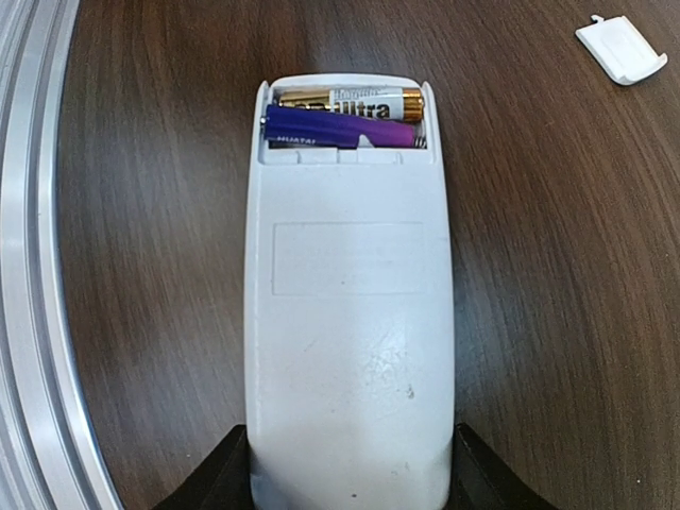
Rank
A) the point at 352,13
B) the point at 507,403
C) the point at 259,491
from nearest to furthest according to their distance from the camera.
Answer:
the point at 259,491 < the point at 507,403 < the point at 352,13

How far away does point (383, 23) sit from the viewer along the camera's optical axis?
121 millimetres

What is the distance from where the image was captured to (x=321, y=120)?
9.5 cm

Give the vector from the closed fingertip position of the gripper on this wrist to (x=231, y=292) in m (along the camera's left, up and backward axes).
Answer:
(0.036, 0.042, -0.014)

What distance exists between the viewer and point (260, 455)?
79 millimetres

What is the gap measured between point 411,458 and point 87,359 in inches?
4.43

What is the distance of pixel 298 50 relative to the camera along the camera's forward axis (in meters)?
0.120

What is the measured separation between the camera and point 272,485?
0.252ft

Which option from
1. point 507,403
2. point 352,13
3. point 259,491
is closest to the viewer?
point 259,491

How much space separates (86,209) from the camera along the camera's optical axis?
11.2 centimetres

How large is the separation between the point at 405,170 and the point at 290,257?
3.8 cm

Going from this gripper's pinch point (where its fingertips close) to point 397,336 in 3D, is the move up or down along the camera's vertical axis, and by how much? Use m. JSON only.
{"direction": "up", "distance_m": 0.034}

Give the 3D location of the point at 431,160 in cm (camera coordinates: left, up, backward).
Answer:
(-2.4, 2.5, -9.5)

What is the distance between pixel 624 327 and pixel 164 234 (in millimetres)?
164

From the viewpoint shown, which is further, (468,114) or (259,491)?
(468,114)

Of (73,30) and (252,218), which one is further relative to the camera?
(73,30)

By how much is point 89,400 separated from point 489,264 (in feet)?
0.479

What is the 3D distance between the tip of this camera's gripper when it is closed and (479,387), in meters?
0.042

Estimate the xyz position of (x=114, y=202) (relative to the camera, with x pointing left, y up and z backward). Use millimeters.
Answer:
(84, 18, -112)

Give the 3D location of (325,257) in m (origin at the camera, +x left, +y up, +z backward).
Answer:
(0.005, -0.001, -0.088)

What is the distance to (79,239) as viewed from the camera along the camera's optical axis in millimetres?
110

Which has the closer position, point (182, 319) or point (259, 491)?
point (259, 491)

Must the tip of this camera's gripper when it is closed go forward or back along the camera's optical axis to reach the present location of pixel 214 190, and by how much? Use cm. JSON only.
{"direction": "forward", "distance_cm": 1.9}

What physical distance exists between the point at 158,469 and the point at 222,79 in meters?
0.141

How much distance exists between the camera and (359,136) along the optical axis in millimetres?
96

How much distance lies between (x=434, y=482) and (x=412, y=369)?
3.2 centimetres

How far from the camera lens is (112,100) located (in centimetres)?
11.9
